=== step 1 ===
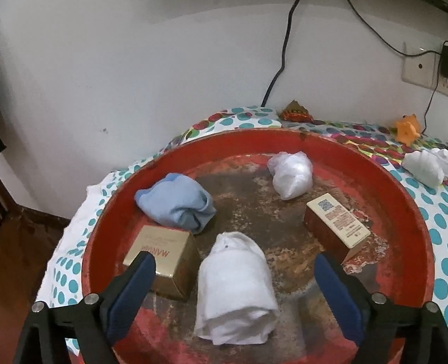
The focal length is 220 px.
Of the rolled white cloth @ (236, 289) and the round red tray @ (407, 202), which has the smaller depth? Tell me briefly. The rolled white cloth is nearer the lens.
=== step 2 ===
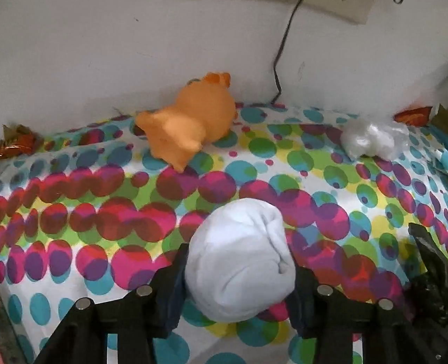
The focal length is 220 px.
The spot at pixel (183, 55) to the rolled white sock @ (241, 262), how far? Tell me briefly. My estimate is 17.1 centimetres.
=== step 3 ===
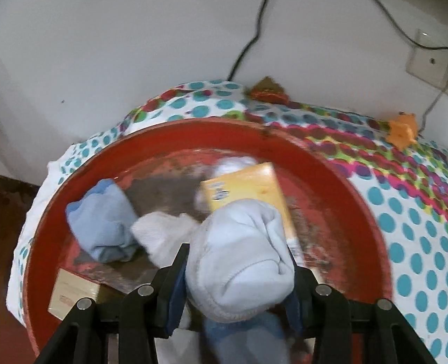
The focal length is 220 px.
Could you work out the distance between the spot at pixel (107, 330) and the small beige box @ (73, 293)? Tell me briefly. My estimate is 8.3 centimetres.
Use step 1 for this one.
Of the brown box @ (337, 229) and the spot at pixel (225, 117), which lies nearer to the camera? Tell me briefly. Closer: the brown box @ (337, 229)
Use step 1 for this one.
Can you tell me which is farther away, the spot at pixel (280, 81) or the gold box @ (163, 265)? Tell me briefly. The spot at pixel (280, 81), it's more distant.
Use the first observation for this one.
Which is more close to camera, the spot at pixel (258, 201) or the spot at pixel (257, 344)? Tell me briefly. The spot at pixel (257, 344) is closest.
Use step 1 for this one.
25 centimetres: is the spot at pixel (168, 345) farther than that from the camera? no
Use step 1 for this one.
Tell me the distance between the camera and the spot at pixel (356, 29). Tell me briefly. About 26.3 centimetres from the camera.
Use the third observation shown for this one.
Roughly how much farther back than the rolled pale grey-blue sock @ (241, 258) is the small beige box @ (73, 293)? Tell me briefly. Approximately 2.8 centimetres.
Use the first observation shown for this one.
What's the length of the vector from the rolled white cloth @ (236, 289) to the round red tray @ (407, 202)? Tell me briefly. About 18.6 centimetres apart.
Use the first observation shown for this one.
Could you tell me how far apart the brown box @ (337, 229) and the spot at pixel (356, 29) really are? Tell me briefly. About 37.1 centimetres.
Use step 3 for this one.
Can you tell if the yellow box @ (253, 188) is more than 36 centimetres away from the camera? no
